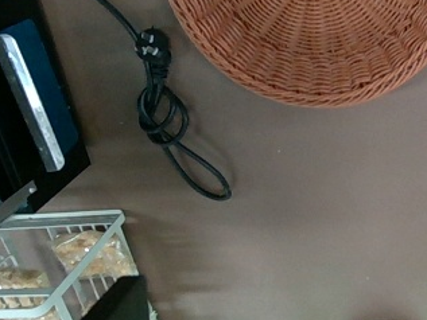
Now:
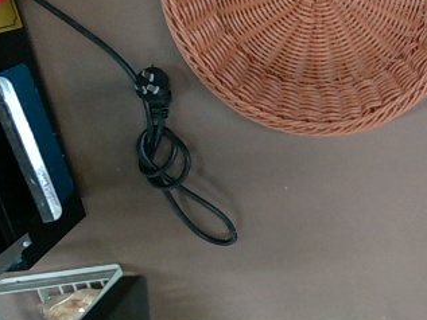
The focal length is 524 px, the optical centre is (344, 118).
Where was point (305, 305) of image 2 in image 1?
[293, 261]
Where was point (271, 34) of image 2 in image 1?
[267, 3]
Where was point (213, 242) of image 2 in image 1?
[209, 197]
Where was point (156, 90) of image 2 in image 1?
[155, 52]
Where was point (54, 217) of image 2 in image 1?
[57, 167]
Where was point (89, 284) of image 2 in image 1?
[94, 226]
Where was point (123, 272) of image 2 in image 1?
[125, 217]
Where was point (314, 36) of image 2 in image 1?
[309, 8]
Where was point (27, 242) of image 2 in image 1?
[33, 189]
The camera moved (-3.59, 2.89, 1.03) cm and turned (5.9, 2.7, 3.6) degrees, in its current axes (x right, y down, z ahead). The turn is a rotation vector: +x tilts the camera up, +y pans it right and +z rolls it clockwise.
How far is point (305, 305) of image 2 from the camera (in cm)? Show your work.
In image 1: (293, 261)
Lens distortion: small
With the camera's turn undone = (293, 261) rotated by (-5.9, -2.7, -3.6) degrees = (277, 326)
Shift in x = 277 - 305 = -28 px
Pixels from centre = 277 - 344 = -67 px
Depth = (focal length × move right - pixels from centre × move ahead) / shift = (524 × (-3.59) - (-67) × 1.03) / (-28) = (-1881.16 - (-69.01)) / (-28) = -1812.15 / (-28) = 64.7 cm
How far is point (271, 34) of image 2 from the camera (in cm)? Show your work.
In image 1: (267, 3)
Lens distortion: small
With the camera's turn undone = (267, 3) rotated by (-5.9, -2.7, -3.6) degrees = (238, 64)
Shift in x = 238 - 271 = -33 px
Pixels from centre = 238 - 344 = -106 px
Depth = (focal length × move right - pixels from centre × move ahead) / shift = (524 × (-3.59) - (-106) × 1.03) / (-33) = (-1881.16 - (-109.18)) / (-33) = -1771.98 / (-33) = 53.7 cm
